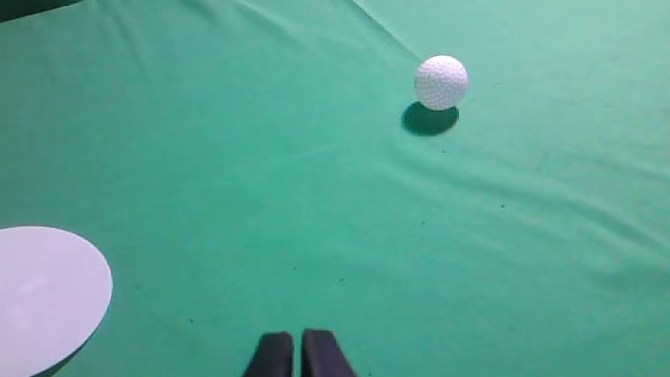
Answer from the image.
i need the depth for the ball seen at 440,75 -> It's about 43.2 cm away.
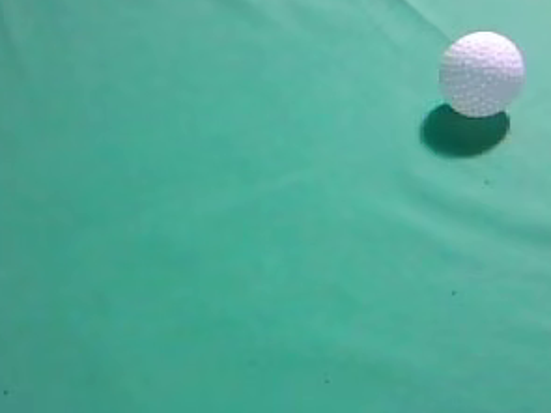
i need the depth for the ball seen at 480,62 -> It's about 43.3 cm away.
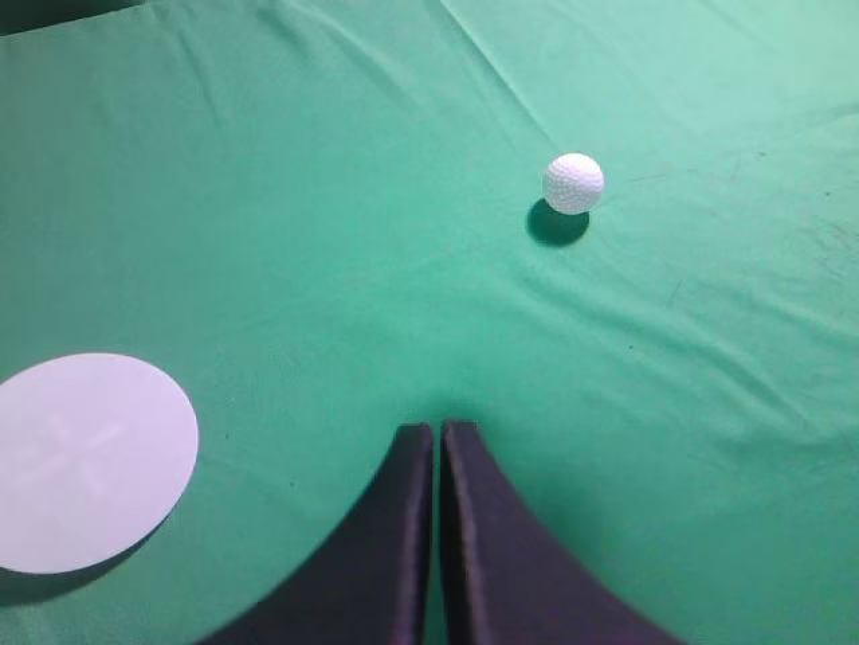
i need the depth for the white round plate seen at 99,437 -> It's about 35.1 cm away.
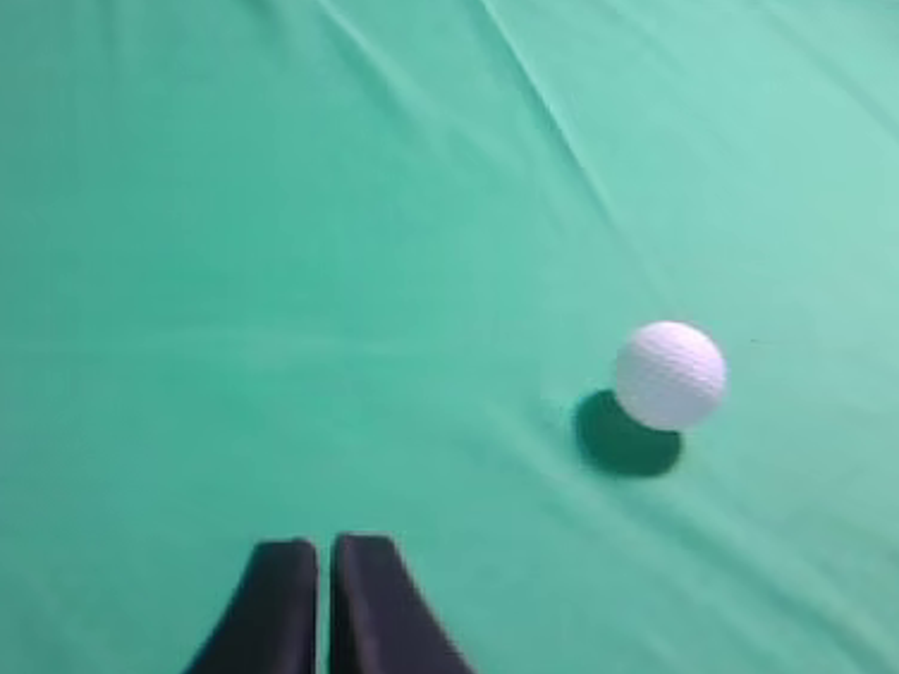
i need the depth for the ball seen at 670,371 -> It's about 42.3 cm away.
